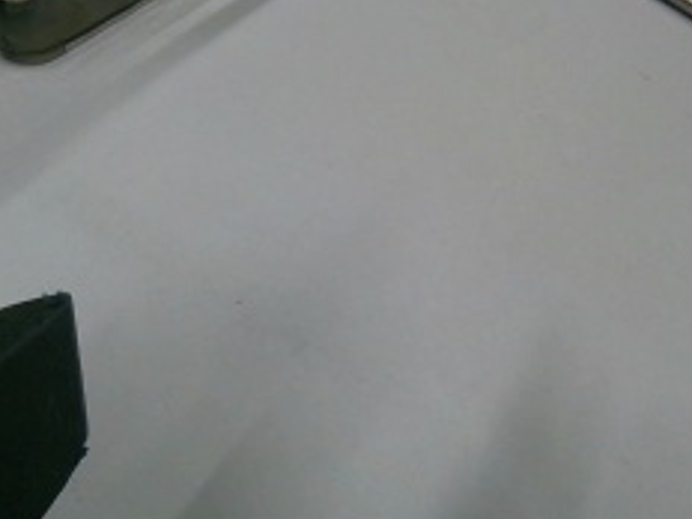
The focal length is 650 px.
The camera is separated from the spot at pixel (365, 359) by 0.143 m.
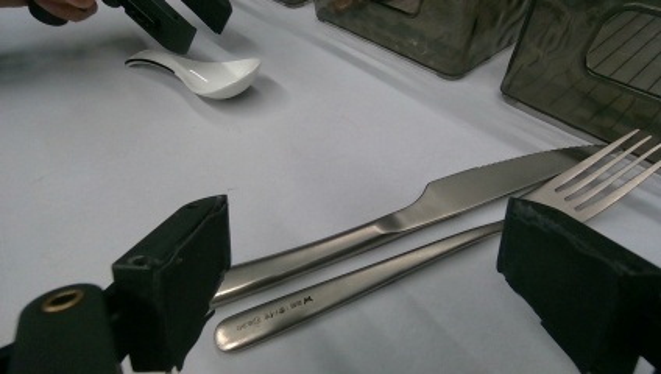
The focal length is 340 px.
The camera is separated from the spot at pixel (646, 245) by 0.135 m.
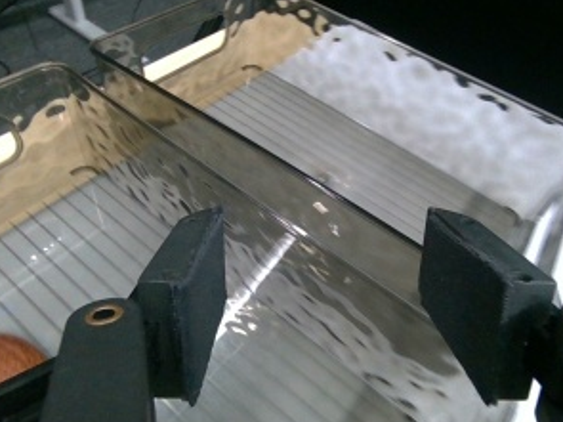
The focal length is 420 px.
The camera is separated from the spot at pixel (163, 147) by 0.202 m.
